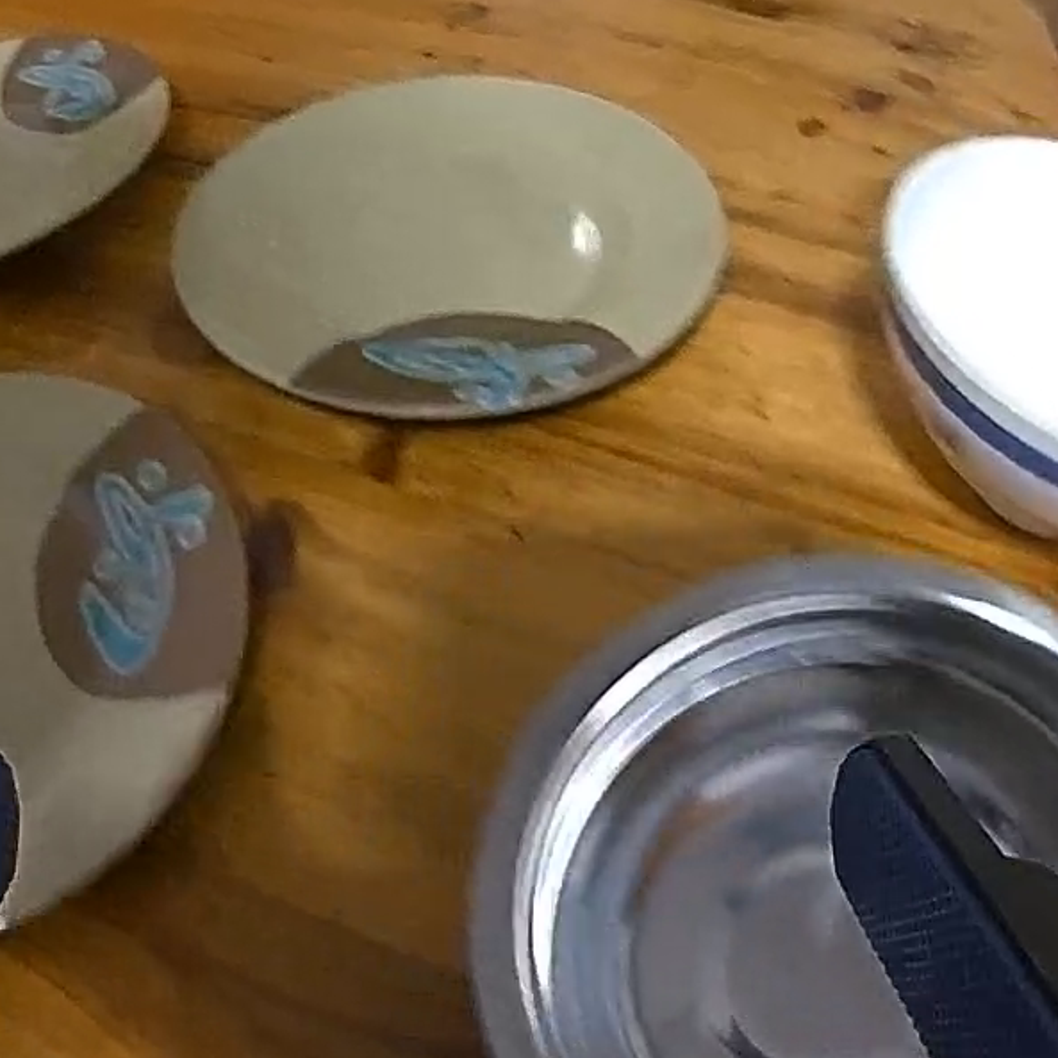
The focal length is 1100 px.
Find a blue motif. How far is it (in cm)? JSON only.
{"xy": [156, 523], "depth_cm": 24.1}
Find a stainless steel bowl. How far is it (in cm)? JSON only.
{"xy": [691, 1023], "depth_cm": 16.6}
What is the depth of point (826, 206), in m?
0.32
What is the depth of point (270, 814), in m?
0.20
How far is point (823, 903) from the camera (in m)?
0.18
